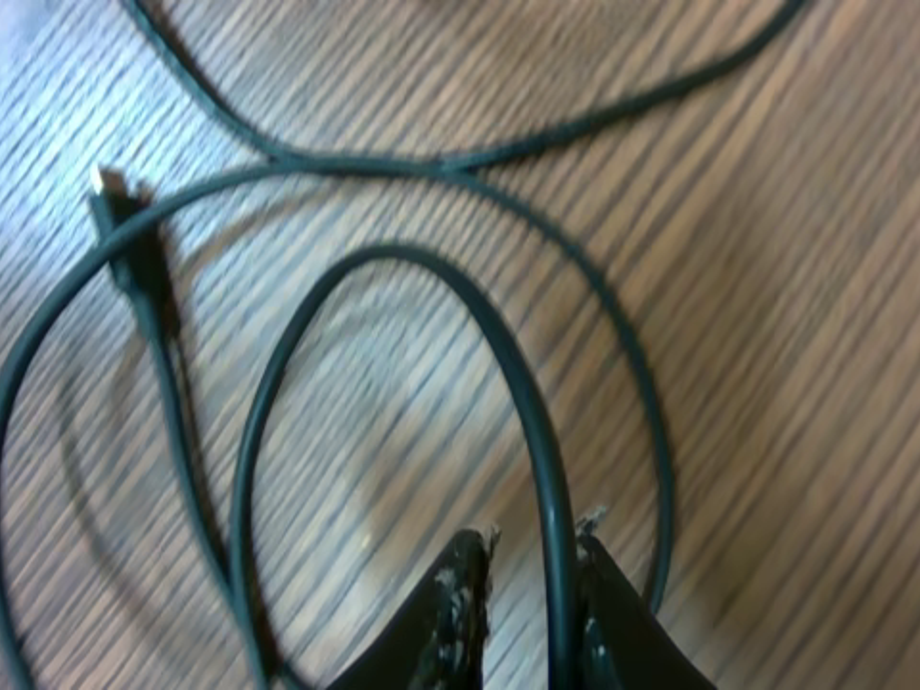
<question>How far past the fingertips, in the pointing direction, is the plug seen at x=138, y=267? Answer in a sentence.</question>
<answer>In the gripper's forward direction, the gap from the tips to the plug seen at x=138, y=267 measures 7.1 cm.</answer>
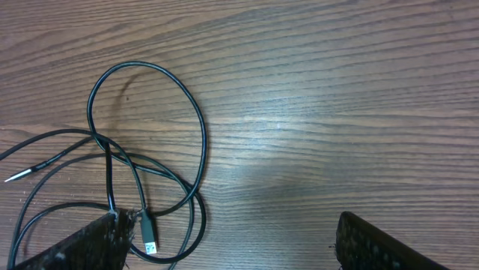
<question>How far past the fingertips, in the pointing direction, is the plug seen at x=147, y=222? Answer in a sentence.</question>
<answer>In the gripper's forward direction, the gap from the tips to the plug seen at x=147, y=222 measures 12.9 cm.</answer>
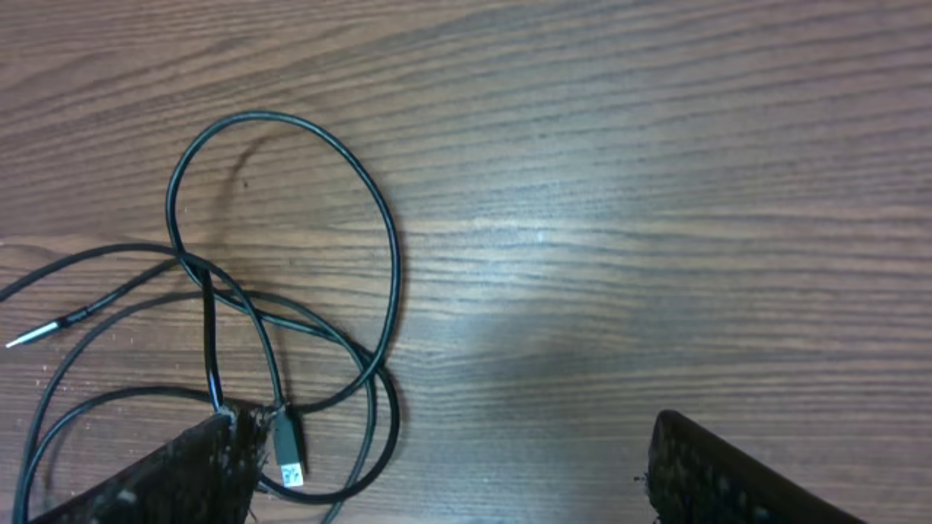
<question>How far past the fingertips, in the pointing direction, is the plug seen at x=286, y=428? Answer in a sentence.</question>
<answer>In the gripper's forward direction, the gap from the tips to the plug seen at x=286, y=428 measures 12.9 cm.</answer>
